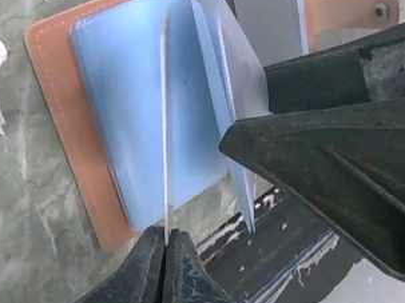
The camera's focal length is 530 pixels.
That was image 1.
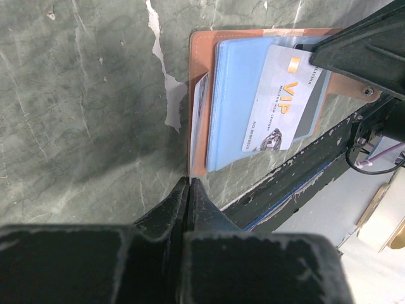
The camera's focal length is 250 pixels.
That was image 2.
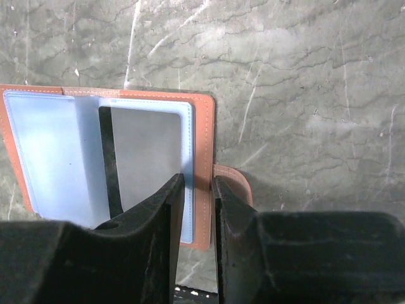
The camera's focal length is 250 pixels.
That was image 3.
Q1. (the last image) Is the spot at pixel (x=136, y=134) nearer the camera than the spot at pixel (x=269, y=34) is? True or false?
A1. False

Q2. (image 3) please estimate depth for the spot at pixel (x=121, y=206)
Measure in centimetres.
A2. 18.0 cm

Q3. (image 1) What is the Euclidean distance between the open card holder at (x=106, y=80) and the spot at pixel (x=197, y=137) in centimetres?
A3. 6.0 cm

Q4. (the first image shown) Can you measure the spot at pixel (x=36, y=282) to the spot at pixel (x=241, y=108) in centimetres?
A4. 11.0 cm

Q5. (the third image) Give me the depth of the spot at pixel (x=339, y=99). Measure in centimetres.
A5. 11.9 cm

